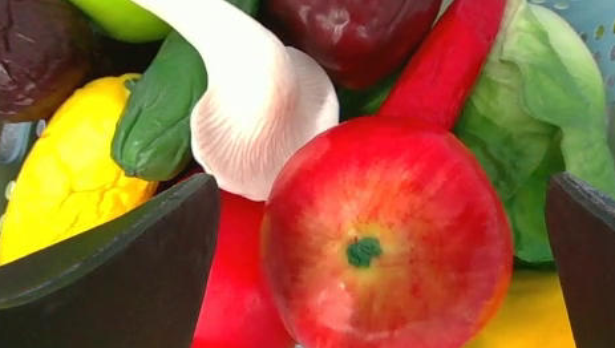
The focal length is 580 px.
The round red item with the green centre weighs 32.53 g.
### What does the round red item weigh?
32.53 g

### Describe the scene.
A close-up view shows a pile of colourful produce, which may be artificial, including a round red item, a pale mushroom and leafy greens. Yellow, dark green and purple pieces surround them, with bits of a perforated light blue container visible at the edges. Two dark gripper fingers reach in from the left and right.

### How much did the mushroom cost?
Can't tell from the photo.

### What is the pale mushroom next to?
It is next to a dark green, cucumber-like vegetable.

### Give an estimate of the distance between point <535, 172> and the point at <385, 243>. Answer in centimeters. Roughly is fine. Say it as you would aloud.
Nine centimetres

